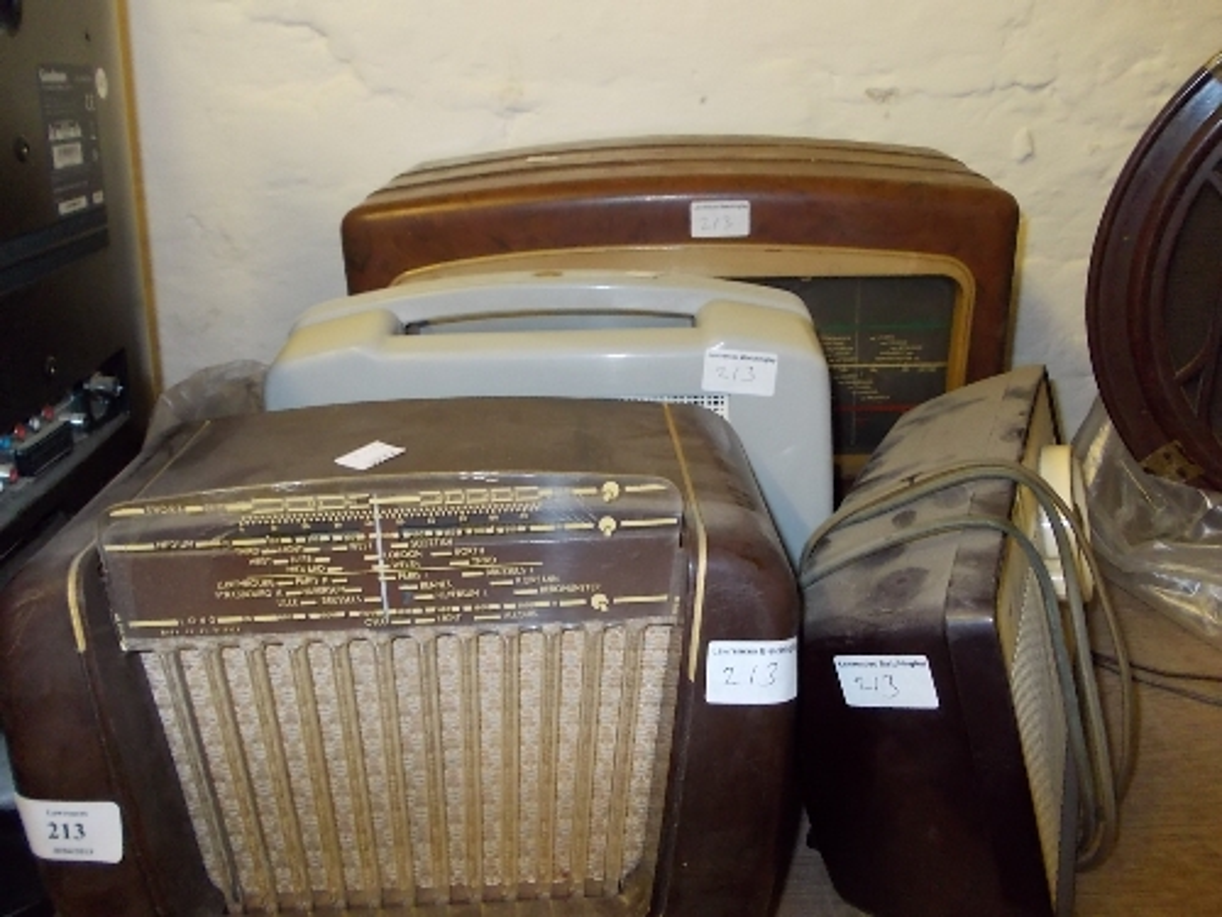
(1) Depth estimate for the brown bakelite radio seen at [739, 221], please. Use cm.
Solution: Roughly 98.7 cm.
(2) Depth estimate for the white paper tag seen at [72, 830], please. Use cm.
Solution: Roughly 71.0 cm.
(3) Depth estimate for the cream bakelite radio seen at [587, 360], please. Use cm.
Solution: Roughly 84.4 cm.
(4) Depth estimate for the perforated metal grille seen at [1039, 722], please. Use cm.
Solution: Roughly 80.7 cm.
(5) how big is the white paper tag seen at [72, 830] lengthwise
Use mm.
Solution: 41 mm end to end.
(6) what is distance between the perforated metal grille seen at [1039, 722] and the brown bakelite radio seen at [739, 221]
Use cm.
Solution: That's roughly 34.2 cm.
